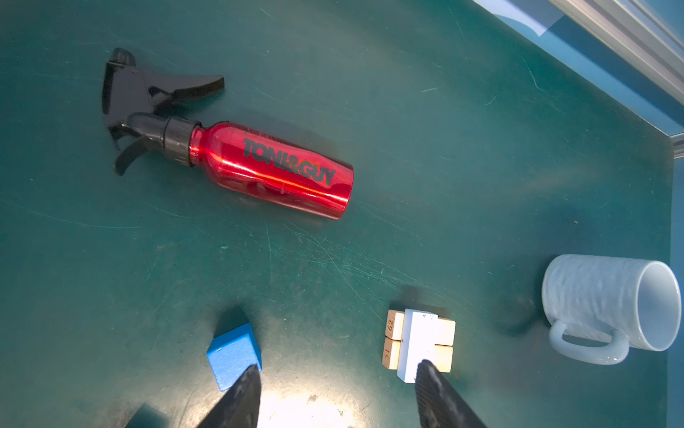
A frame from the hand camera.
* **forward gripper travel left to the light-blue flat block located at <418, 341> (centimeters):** 9.6
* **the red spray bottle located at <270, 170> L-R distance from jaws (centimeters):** left by 4.6
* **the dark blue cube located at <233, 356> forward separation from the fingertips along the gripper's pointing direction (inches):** 2.3
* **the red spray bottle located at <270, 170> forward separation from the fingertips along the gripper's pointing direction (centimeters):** 11.0
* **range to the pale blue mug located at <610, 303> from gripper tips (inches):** 13.2
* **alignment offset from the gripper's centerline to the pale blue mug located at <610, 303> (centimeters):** right by 29.4, down by 8.8
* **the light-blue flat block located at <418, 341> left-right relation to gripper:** right
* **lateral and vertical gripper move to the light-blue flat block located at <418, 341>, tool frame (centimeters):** right by 7.7, down by 9.6
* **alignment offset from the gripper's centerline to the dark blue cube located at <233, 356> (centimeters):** left by 7.3, down by 6.3
